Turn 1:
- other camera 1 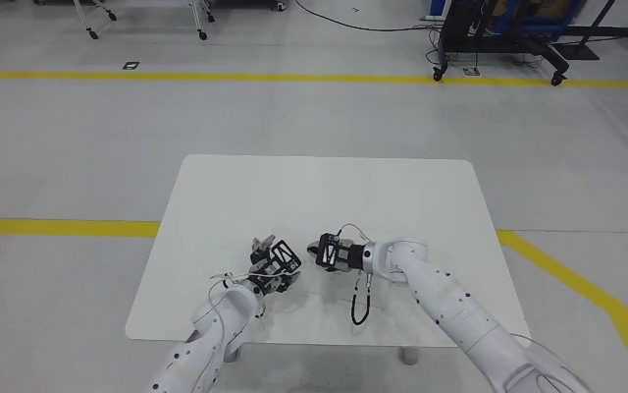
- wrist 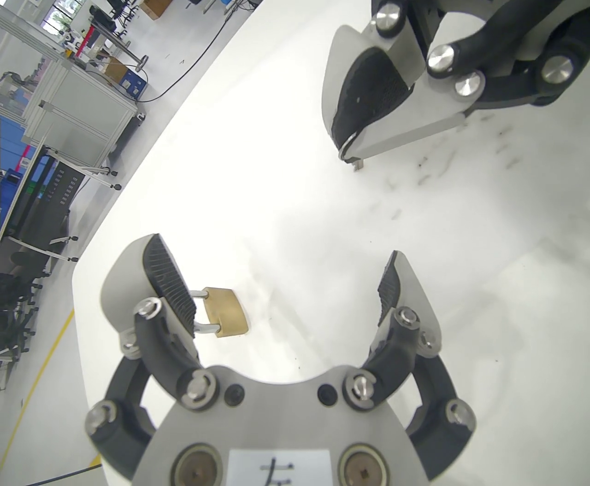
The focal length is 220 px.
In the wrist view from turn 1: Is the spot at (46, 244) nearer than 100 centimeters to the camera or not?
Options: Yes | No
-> No
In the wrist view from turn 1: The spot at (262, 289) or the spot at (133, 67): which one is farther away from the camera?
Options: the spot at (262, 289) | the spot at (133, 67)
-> the spot at (133, 67)
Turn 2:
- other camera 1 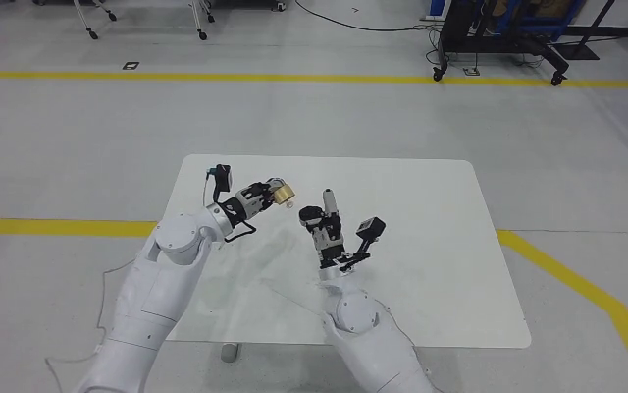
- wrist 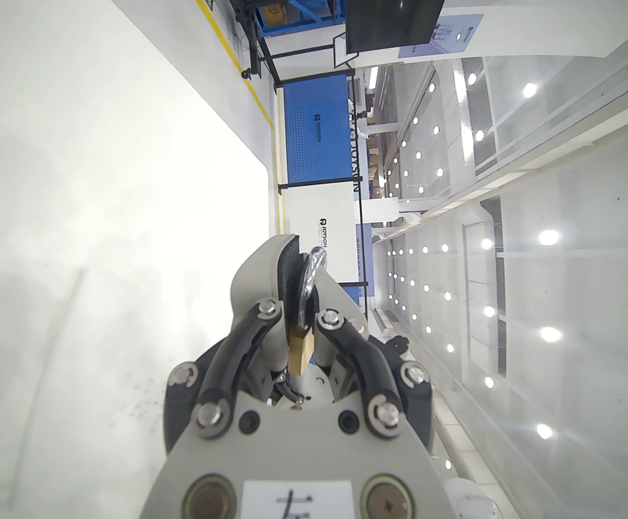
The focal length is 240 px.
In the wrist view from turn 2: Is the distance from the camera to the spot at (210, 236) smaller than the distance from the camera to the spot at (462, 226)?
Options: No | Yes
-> Yes
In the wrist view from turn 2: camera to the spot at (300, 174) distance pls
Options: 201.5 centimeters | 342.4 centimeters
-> 342.4 centimeters
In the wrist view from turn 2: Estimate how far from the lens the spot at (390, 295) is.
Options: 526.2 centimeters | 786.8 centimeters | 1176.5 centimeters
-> 786.8 centimeters
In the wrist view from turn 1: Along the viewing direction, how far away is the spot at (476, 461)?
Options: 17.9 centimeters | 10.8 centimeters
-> 10.8 centimeters
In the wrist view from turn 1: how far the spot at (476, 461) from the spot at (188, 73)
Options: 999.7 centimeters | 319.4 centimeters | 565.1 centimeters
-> 319.4 centimeters
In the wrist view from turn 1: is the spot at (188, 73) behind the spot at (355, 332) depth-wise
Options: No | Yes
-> Yes
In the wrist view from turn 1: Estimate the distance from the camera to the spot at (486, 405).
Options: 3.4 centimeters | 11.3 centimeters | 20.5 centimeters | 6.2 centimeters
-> 11.3 centimeters
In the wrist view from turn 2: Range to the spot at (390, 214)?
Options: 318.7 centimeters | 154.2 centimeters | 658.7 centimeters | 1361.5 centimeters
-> 658.7 centimeters
